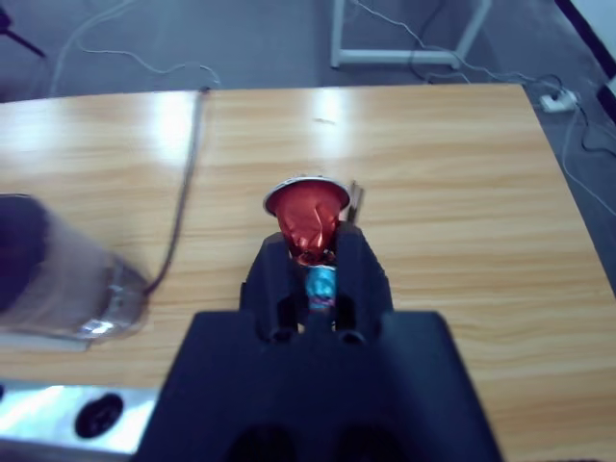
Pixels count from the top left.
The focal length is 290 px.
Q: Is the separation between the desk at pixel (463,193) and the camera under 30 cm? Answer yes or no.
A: No.
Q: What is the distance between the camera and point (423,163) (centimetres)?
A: The depth of point (423,163) is 45.2 cm.
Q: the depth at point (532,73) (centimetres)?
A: In this image, the depth of point (532,73) is roughly 172.3 cm.
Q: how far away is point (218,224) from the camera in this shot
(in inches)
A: Point (218,224) sits 15.9 in from the camera.
